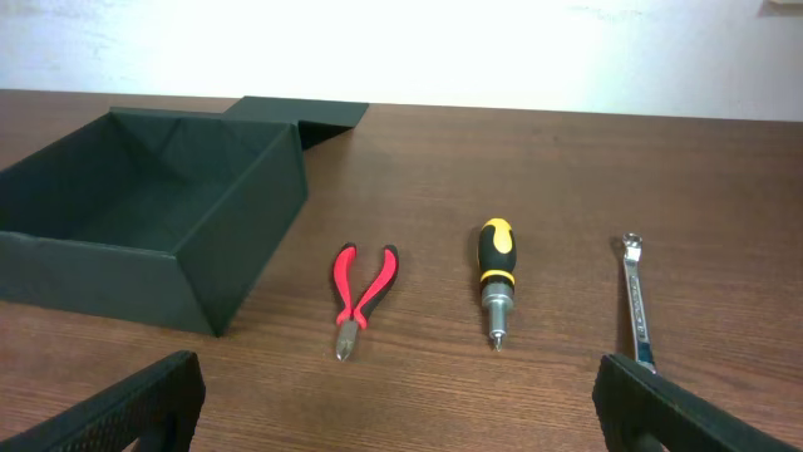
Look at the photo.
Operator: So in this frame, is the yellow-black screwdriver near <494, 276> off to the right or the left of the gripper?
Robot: right
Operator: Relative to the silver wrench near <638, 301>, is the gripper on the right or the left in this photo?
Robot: left
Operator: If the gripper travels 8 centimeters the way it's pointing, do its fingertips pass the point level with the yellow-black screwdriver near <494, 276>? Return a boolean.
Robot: false
